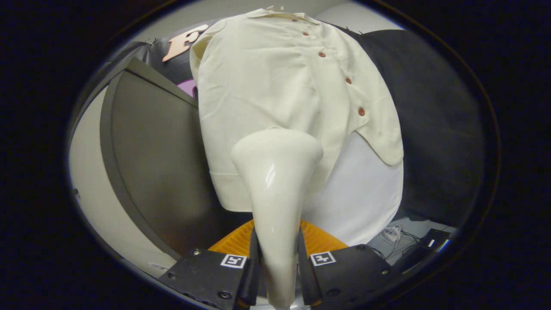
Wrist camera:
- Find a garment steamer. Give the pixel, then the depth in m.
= (x=275, y=181), 0.111 meters
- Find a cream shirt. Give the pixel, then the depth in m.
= (x=267, y=85), 0.182 meters
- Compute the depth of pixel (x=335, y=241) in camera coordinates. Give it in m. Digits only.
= 0.087
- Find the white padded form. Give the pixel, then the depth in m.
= (x=366, y=189), 0.226 meters
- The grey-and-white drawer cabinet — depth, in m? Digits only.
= Not in view.
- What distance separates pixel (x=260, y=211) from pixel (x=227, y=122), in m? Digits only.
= 0.135
